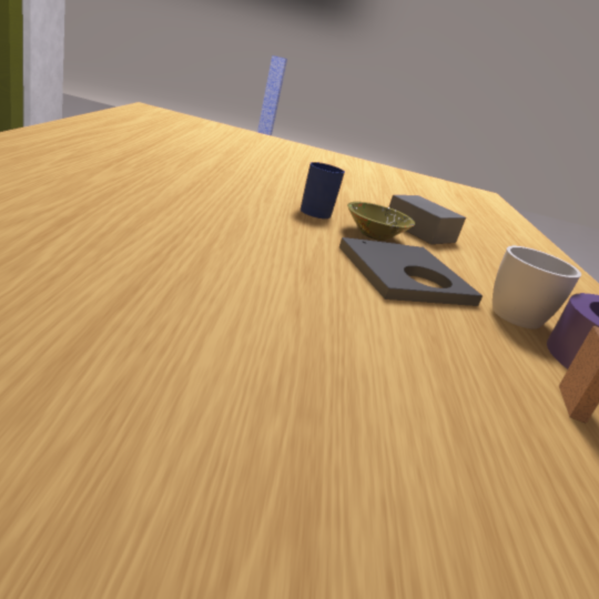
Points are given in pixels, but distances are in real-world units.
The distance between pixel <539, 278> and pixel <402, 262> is 13.9 centimetres.
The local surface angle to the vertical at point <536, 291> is 4 degrees.
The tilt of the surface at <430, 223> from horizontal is 90 degrees.
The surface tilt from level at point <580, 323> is 89 degrees.
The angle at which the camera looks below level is 26 degrees.
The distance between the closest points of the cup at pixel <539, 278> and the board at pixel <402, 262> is 1.0 centimetres.
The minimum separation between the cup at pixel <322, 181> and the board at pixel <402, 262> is 9.7 centimetres.
